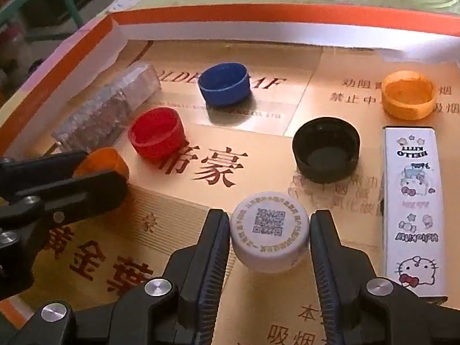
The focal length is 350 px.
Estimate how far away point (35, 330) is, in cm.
5.5
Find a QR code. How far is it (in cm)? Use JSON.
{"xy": [267, 223], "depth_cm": 12.3}
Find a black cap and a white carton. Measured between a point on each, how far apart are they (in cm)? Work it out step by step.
Black cap: pixel (324, 143), depth ≈ 15.9 cm
White carton: pixel (413, 195), depth ≈ 13.0 cm
Offset in the image plane ≈ 3.8 cm
Depth offset = 15.9 − 13.0 = 2.9 cm
Straight-line distance = √(offset in the image plane² + depth offset²) = √(3.8² + 2.9²) = 4.8 cm
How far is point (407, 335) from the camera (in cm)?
6.0
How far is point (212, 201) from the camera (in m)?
0.16
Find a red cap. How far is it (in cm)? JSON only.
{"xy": [157, 136], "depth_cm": 18.4}
